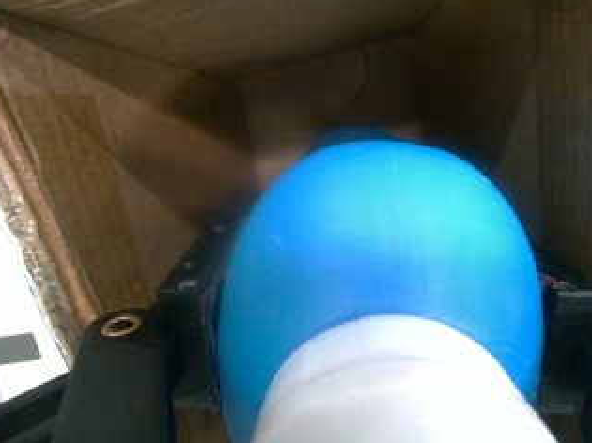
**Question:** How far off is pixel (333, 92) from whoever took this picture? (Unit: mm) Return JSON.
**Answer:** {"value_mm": 211}

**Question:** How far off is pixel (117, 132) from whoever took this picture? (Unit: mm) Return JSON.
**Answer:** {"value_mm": 103}

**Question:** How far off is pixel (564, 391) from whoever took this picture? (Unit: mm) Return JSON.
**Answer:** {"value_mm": 73}

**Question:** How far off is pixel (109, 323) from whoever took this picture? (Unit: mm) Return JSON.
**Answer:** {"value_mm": 68}

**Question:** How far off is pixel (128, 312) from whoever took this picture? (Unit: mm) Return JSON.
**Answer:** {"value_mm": 72}

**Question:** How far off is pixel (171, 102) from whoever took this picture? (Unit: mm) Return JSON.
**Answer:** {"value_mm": 137}

